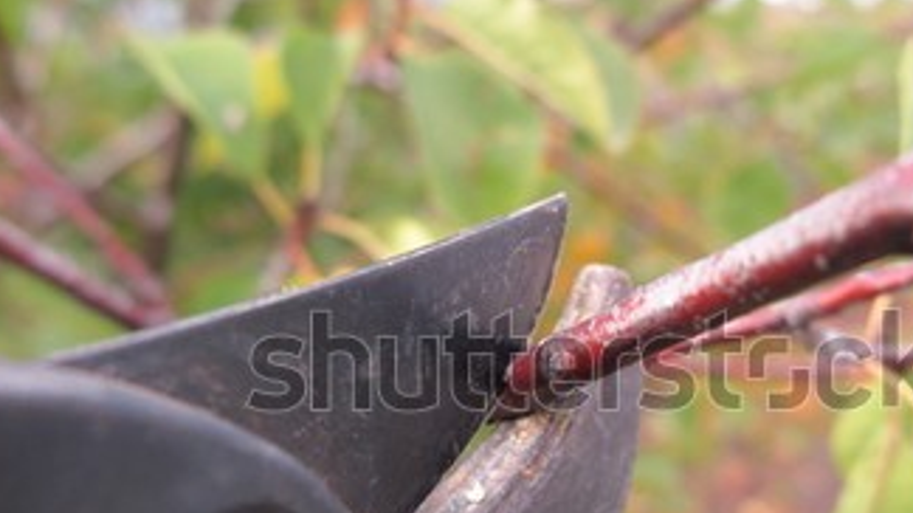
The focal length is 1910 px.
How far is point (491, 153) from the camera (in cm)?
30.3
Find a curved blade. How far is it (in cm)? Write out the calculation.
Pixel: (364, 362)
Edges: (54, 362), (539, 305)
Size in pixels = √((539 - 54)² + (362 - 305)²) = 488 px
True size ≈ 4.8 cm
Depth = focal length × true size / size in pixels = 1910 × 4.8 / 488 = 18.8 cm
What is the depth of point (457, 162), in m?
0.30
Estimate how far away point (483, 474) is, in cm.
19.8
